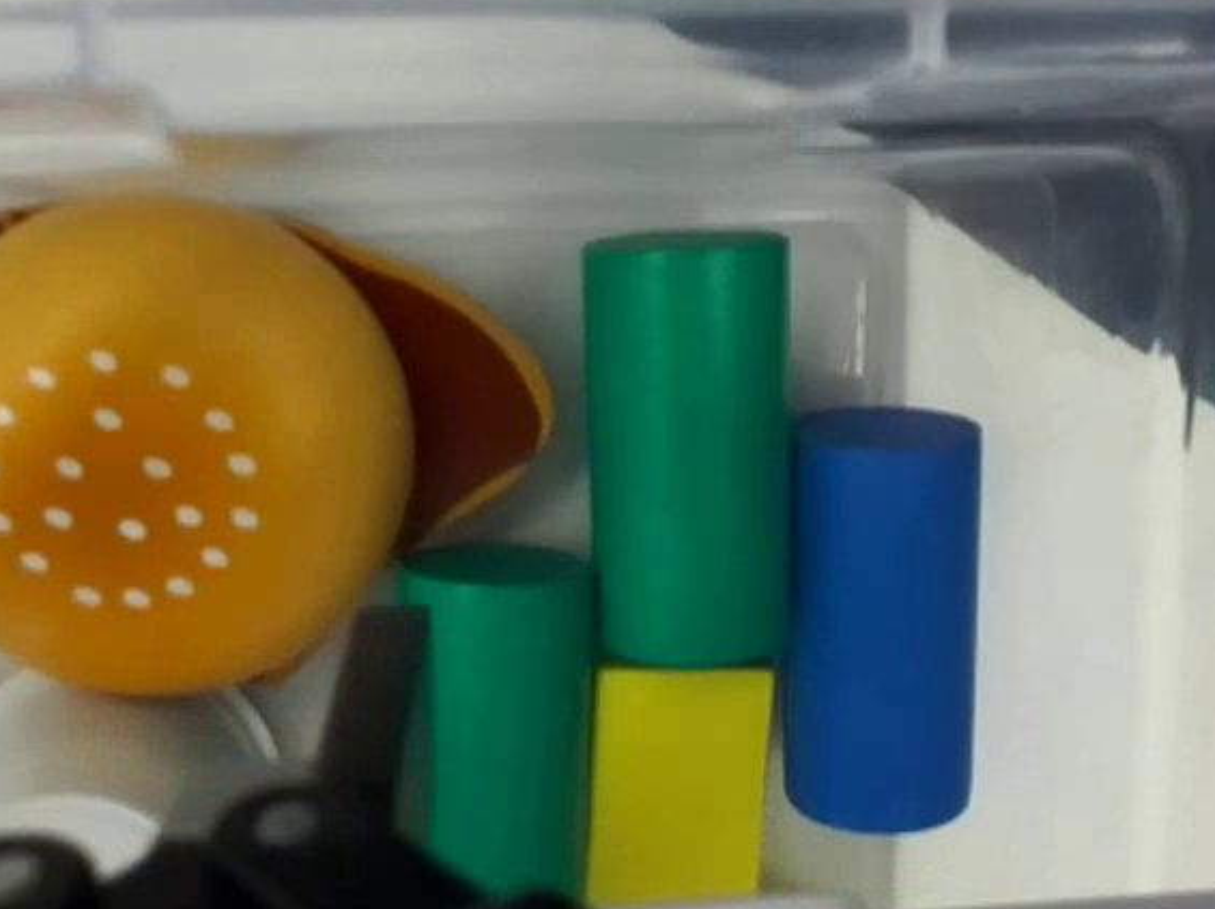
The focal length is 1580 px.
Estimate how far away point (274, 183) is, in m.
0.23
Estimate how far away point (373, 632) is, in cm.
14.7
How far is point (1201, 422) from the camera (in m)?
0.26
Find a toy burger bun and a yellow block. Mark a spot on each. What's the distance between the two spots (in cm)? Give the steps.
Toy burger bun: pixel (155, 443), depth ≈ 19.8 cm
Yellow block: pixel (676, 787), depth ≈ 24.1 cm
Difference across the image ≈ 8.6 cm
Depth difference = 24.1 − 19.8 = 4.3 cm
Total distance = √(difference across the image² + depth difference²) = √(8.6² + 4.3²) = 9.6 cm
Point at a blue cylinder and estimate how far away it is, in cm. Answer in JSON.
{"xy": [880, 626], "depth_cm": 23.3}
